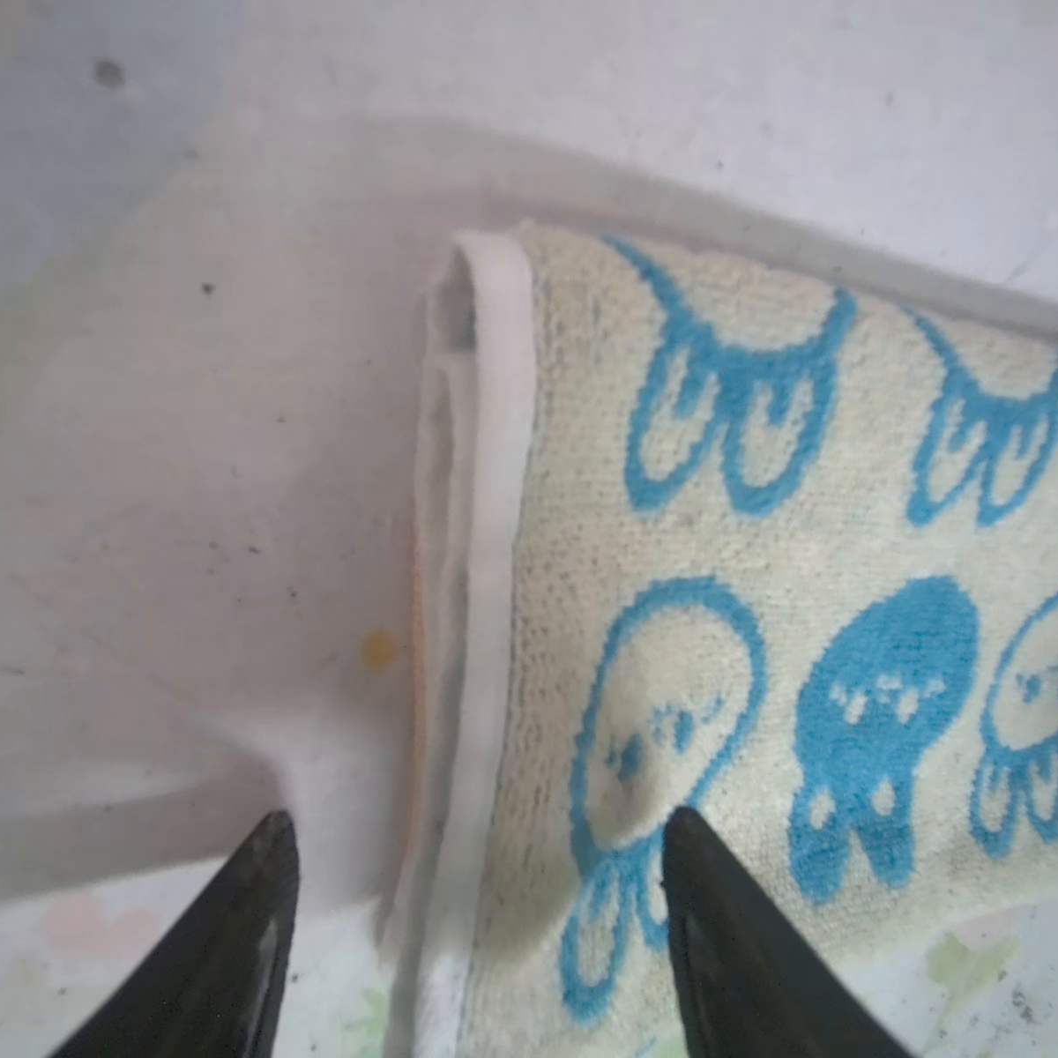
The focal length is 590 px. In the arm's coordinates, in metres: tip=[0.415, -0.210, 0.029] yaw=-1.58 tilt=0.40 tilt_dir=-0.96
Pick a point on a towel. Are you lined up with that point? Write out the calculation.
Towel: pixel (867, 575)
Going straight down, the gripper lands at: (479, 852)
Error right in the image ≈ 0.074 m
Error up in the image ≈ 0.036 m
Image right, in the arm's axes = (cos(yaw), sin(yaw)) = (cos(-1.58), sin(-1.58)) = (-0.009, -1.000)
Image up, in the arm's axes = (-sin(yaw), cos(yaw)) = (1.000, -0.009)
Move = error right × image right + error up × image up = 0.074 × (-0.009, -1.000) + 0.036 × (1.000, -0.009) = (0.035, -0.074) m
New position = tip + move = (0.415, -0.210) + (0.035, -0.074) = (0.450, -0.284) m
Distance to move = √(0.035² + (-0.074)²) = 0.082 m
Lined up (within 0.02 m)? 0.082 ≥ 0.02, so no
